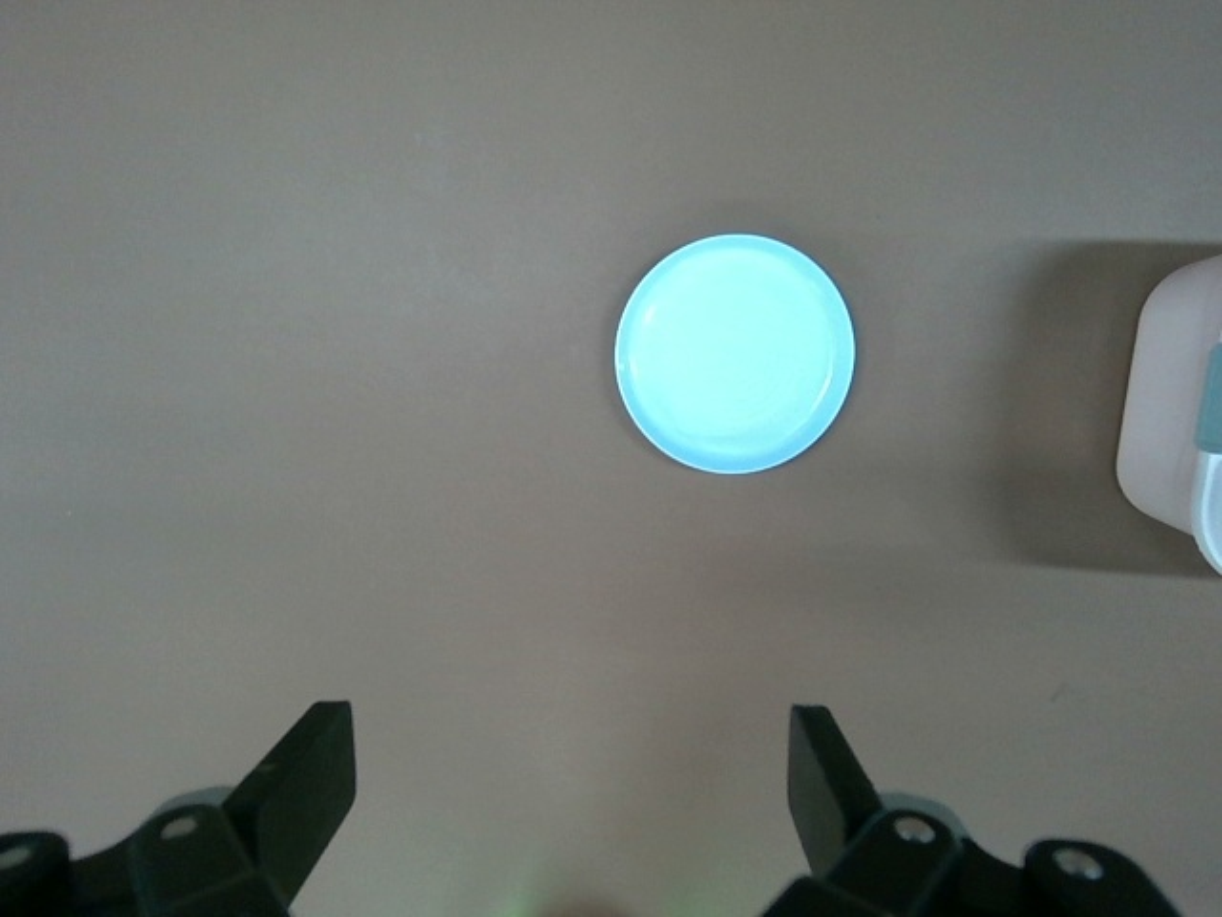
From this photo, how wide is the light blue plate? Answer in a sentence.
=> The real-world width of the light blue plate is close to 7.4 in.
Let me know the depth of the light blue plate. Answer in a sentence.
=> The camera sees the light blue plate at a depth of 23.3 in.
